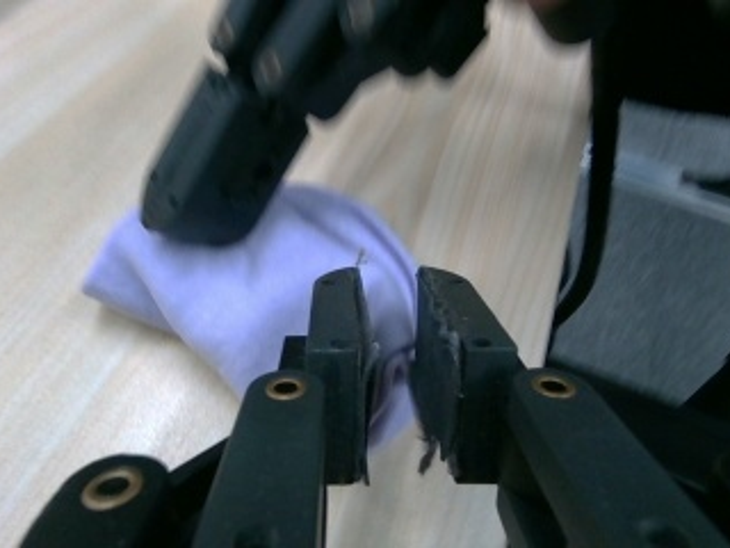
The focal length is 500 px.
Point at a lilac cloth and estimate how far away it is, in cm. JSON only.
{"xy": [226, 295], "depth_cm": 10.7}
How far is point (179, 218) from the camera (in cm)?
9.7
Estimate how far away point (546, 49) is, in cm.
24.7
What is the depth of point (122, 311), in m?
0.14
